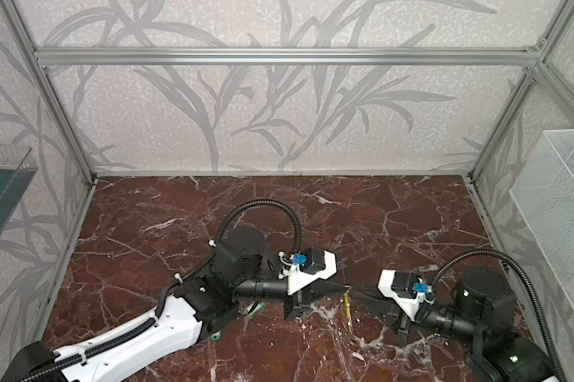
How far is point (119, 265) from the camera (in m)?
1.035
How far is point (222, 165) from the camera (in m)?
1.262
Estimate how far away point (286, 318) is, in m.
0.654
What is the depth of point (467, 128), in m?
1.166
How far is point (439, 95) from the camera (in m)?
1.082
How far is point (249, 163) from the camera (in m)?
1.255
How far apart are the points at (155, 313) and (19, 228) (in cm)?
60.7
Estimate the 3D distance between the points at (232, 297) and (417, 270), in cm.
60.7
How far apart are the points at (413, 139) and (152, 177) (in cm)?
79.1
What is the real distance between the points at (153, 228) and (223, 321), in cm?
58.5
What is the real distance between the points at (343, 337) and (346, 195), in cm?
43.1
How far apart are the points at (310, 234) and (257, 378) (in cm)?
40.4
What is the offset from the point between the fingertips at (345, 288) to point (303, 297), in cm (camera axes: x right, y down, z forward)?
-7.6, 0.2, -5.5
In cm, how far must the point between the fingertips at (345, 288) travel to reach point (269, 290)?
13.5
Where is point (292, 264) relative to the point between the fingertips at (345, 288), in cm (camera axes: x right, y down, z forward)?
-9.4, -5.3, -8.5
